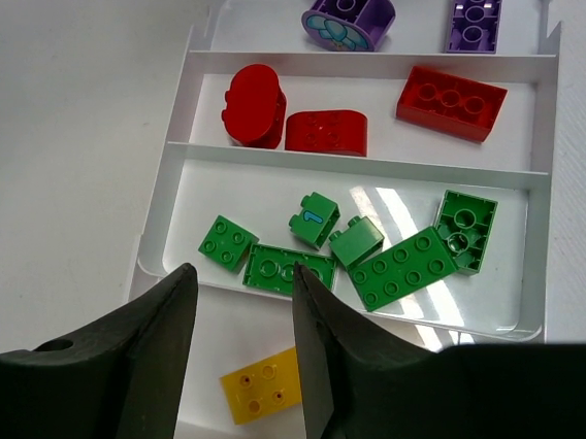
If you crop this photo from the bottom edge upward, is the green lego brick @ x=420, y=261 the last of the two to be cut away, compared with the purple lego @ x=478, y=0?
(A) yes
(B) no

(B)

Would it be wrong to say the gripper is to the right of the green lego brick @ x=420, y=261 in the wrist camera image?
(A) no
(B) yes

(B)

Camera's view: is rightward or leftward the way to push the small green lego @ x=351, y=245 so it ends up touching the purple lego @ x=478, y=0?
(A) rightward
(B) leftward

(A)

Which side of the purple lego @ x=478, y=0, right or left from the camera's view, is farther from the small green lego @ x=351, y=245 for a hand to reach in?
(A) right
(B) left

(A)

